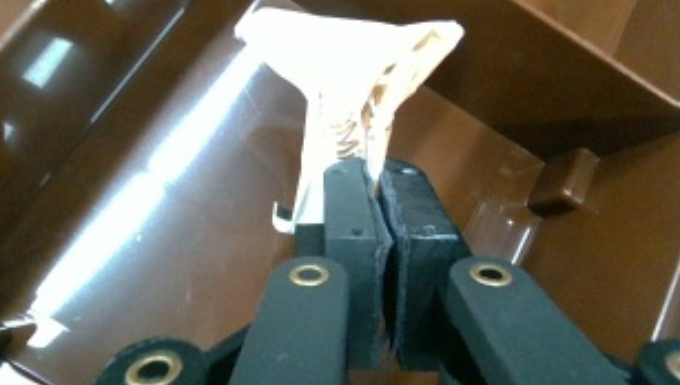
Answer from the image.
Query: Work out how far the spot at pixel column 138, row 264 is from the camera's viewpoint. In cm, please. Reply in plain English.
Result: The estimated depth of the spot at pixel column 138, row 264 from the camera is 12.4 cm.
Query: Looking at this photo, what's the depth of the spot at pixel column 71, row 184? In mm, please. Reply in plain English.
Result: Looking through the camera, the spot at pixel column 71, row 184 is about 124 mm away.
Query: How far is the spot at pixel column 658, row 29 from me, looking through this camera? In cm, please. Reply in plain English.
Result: The distance between the lens and the spot at pixel column 658, row 29 is 14.4 cm.
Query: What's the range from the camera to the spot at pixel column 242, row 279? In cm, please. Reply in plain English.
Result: The range from the camera to the spot at pixel column 242, row 279 is 12.8 cm.
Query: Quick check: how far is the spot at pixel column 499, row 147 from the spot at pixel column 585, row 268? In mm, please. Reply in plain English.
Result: The estimated distance from the spot at pixel column 585, row 268 to the spot at pixel column 499, row 147 is 47 mm.
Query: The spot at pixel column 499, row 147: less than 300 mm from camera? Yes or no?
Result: Yes.
